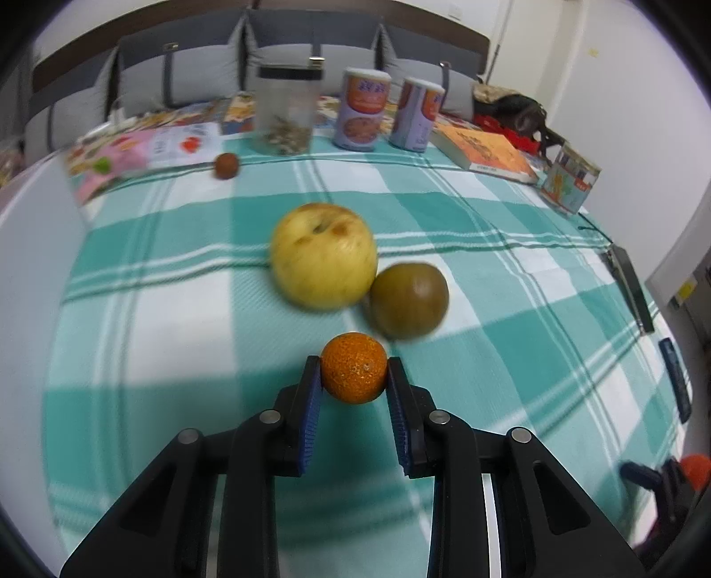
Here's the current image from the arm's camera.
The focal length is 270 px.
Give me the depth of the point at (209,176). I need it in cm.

The depth of the point at (209,176) is 26.0 centimeters.

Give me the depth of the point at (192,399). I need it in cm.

The depth of the point at (192,399) is 12.3 centimeters.

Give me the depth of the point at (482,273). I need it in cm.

The depth of the point at (482,273) is 22.7 centimeters.

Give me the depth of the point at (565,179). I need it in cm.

The depth of the point at (565,179) is 34.2 centimeters.

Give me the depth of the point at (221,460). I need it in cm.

The depth of the point at (221,460) is 6.2 centimeters.

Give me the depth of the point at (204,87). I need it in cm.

The depth of the point at (204,87) is 70.9 centimeters.

